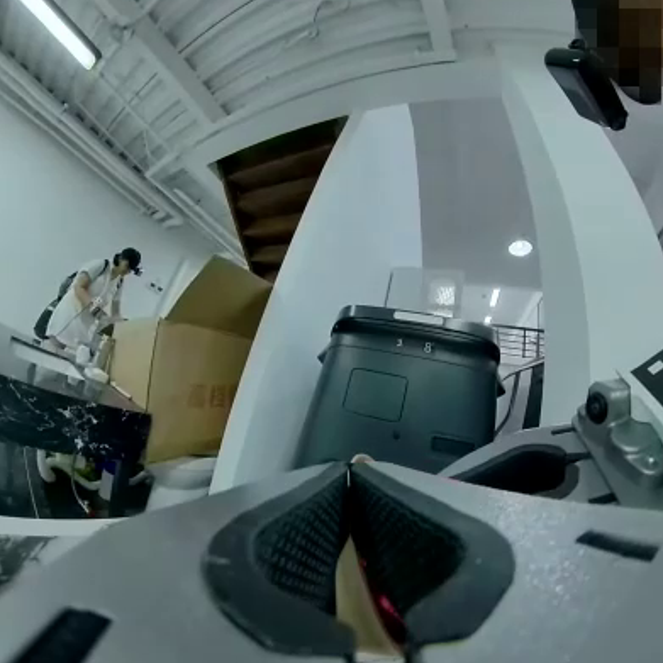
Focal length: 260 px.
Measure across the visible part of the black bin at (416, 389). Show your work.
Physical size ≈ 53.2 cm
Edges: (314, 387), (499, 391)
Size in pixels = √((499 − 314)² + (391 − 387)²) = 185 px
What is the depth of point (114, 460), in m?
0.53
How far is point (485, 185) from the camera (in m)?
2.70
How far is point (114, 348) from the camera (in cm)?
85.2
